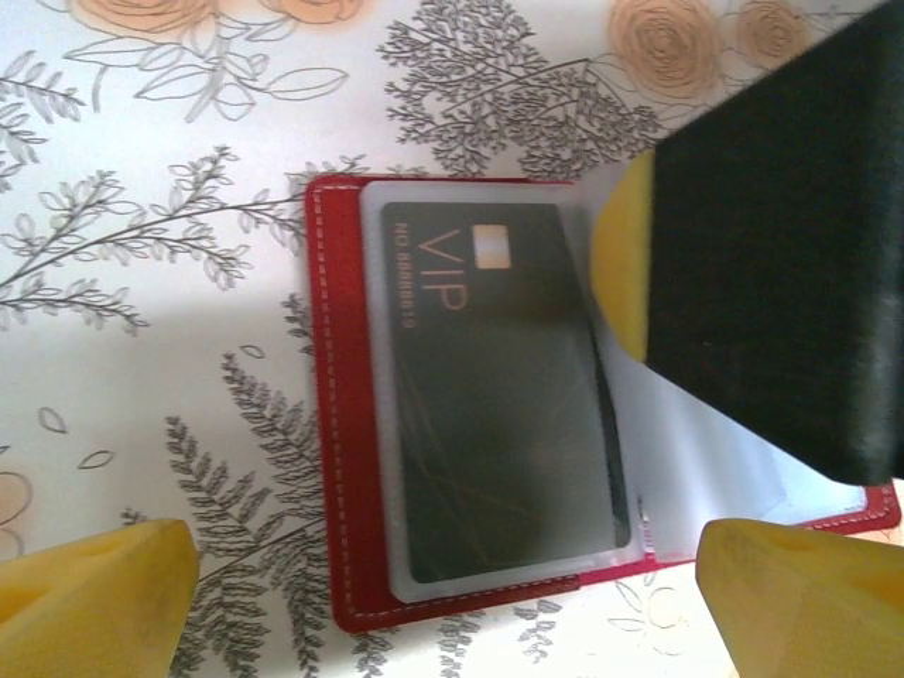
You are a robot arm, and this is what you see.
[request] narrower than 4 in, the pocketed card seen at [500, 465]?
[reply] Yes.
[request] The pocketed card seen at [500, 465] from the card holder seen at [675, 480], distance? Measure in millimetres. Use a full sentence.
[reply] Going straight from the pocketed card seen at [500, 465] to the card holder seen at [675, 480] covers 46 mm.
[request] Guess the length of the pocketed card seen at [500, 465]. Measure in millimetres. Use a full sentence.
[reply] The object referred to as the pocketed card seen at [500, 465] is roughly 90 mm long.
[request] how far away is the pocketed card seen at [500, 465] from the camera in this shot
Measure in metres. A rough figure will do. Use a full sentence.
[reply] Along the camera's viewing axis, the pocketed card seen at [500, 465] is 0.13 m out.
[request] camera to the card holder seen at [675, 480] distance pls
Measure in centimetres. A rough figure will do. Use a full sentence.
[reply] In camera coordinates, the card holder seen at [675, 480] has a depth of 14 cm.
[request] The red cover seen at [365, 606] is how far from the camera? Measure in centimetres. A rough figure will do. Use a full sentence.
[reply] The estimated depth of the red cover seen at [365, 606] from the camera is 12 cm.
